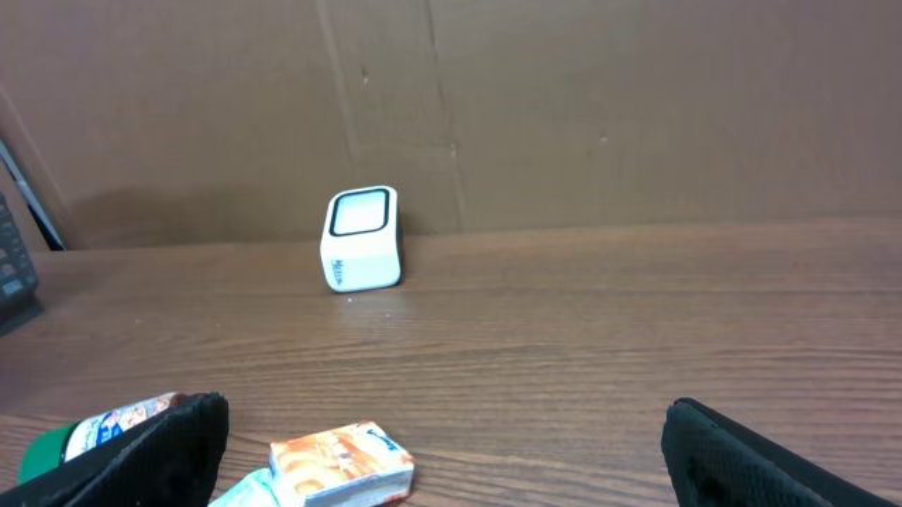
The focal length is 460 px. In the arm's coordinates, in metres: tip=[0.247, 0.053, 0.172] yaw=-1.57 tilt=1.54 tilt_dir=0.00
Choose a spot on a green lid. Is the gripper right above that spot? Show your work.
Green lid: pixel (42, 458)
Going straight down, the gripper lands: below the picture
Offset right in the picture ≈ -0.267 m
Offset up in the picture ≈ 0.121 m
Picture right, in the arm's axes = (cos(yaw), sin(yaw)) = (cos(-1.57), sin(-1.57)) = (0.001, -1.000)
Picture up, in the arm's axes = (-sin(yaw), cos(yaw)) = (1.000, 0.001)
Move = offset right × picture right + offset up × picture up = -0.267 × (0.001, -1.000) + 0.121 × (1.000, 0.001) = (0.121, 0.267) m
Target = tip + move = (0.247, 0.053) + (0.121, 0.267) = (0.368, 0.320) m
Length of the move = √(0.121² + 0.267²) = 0.293 m
Lined up (within 0.02 m)? 0.293 ≥ 0.02, so no
